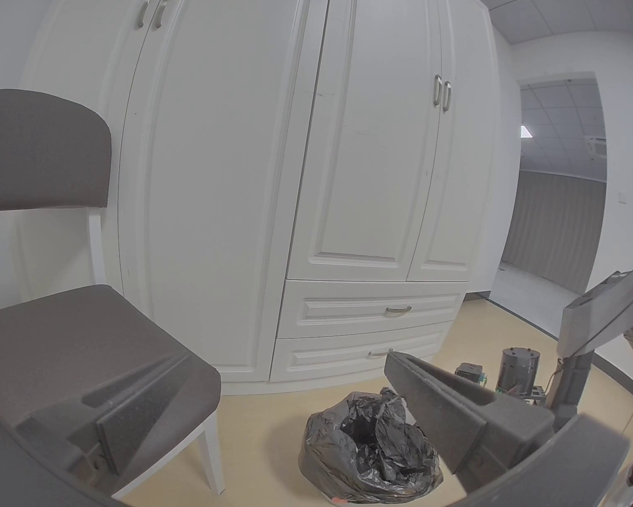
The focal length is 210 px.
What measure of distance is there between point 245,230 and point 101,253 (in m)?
0.320

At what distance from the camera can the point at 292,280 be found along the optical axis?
1.739 feet

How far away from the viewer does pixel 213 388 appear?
200 millimetres

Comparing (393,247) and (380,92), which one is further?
(393,247)

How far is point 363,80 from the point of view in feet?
1.439

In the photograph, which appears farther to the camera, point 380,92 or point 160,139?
point 380,92

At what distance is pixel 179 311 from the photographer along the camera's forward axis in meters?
0.450

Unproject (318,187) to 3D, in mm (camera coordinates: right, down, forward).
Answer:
(6, -152, 483)

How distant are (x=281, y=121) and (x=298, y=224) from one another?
23.2cm

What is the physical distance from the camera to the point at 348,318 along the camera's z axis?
63.5 centimetres

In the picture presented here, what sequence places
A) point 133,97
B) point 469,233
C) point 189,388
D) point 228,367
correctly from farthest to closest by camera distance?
1. point 469,233
2. point 228,367
3. point 133,97
4. point 189,388

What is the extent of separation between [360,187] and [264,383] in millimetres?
654

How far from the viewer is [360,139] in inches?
18.99

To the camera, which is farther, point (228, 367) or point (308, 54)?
point (228, 367)

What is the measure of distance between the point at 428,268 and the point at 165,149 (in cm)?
81.8

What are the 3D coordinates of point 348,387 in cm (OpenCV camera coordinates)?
(13.6, 51.2, 74.8)

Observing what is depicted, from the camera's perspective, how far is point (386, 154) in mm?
520

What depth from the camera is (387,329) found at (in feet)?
2.349

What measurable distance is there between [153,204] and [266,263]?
0.935ft

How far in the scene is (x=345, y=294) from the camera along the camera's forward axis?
0.600m

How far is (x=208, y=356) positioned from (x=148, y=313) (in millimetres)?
202

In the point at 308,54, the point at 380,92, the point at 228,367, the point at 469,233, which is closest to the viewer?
the point at 308,54

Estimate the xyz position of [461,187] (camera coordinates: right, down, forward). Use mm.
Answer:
(506, -222, 657)
